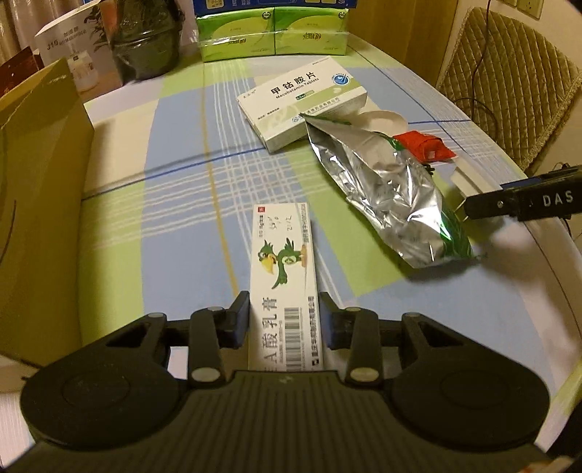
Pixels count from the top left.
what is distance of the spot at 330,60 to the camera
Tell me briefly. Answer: Around 10.3 inches.
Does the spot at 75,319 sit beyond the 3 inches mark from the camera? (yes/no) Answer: yes
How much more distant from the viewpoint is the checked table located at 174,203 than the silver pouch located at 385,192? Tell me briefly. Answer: Roughly 1.4 inches.
